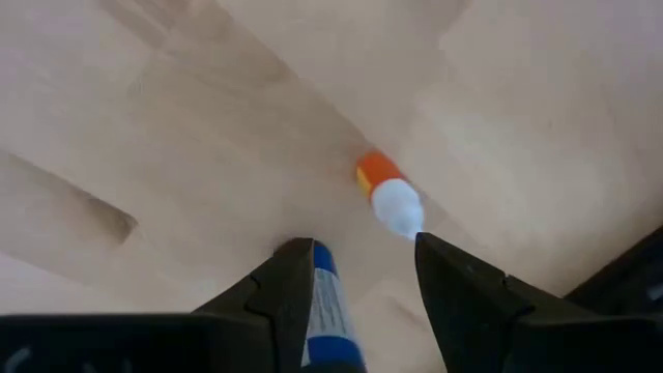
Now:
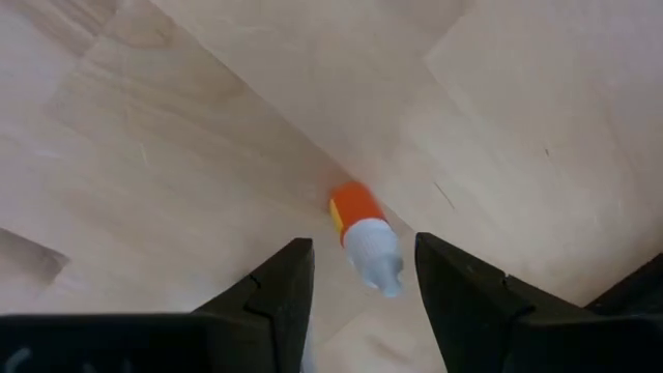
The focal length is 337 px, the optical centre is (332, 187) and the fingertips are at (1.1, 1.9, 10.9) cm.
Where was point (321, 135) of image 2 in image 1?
[349, 110]
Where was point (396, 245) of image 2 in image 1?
[418, 200]
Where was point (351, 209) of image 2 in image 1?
[376, 172]
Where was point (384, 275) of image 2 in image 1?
[411, 225]
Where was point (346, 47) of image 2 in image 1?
[370, 38]
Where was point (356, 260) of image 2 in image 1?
[384, 216]
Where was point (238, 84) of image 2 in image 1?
[282, 69]
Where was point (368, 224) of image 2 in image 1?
[392, 184]
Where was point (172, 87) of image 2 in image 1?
[228, 72]
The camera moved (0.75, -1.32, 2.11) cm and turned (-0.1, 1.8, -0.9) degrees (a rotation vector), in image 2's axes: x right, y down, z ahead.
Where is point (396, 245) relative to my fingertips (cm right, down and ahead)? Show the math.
Match in image 1: (418, 200)
Lens distortion: small
Corrected for the turn = (418, 200) rotated by (0.1, -1.8, 0.9) degrees = (407, 201)
Parallax in y = 201 - 245 = -44 px
Pixels from centre = 201 - 187 = 14 px
Depth = (focal length × move down - pixels from centre × move ahead) / parallax = (337 × (-1.32) - 14 × 2.11) / (-44) = (-444.84 - 29.54) / (-44) = -474.38 / (-44) = 10.8 cm
Right of the camera = (x - centre x) × depth / focal length = (396 - 332) × 10.8 / 337 = 2.1 cm
Down from the camera = (y - centre y) × depth / focal length = (245 - 187) × 10.8 / 337 = 1.9 cm
From the fingertips = (right, down, depth) - fingertips = (2.1, 1.9, 10.8) - (1.1, 1.9, 10.9) = (1.0, 0.0, -0.1) cm
Between the fingers? yes
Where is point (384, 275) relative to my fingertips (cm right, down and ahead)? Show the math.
Match in image 1: (411, 225)
Lens distortion: small
Corrected for the turn = (411, 225) rotated by (0.1, -1.8, 0.9) degrees = (399, 225)
Parallax in y = 225 - 275 = -50 px
Pixels from centre = 225 - 187 = 38 px
Depth = (focal length × move down - pixels from centre × move ahead) / parallax = (337 × (-1.32) - 38 × 2.11) / (-50) = (-444.84 - 80.18) / (-50) = -525.02 / (-50) = 10.5 cm
Right of the camera = (x - centre x) × depth / focal length = (384 - 332) × 10.5 / 337 = 1.6 cm
Down from the camera = (y - centre y) × depth / focal length = (275 - 187) × 10.5 / 337 = 2.7 cm
From the fingertips = (right, down, depth) - fingertips = (1.6, 2.7, 10.5) - (1.1, 1.9, 10.9) = (0.5, 0.8, -0.4) cm
Between the fingers? yes
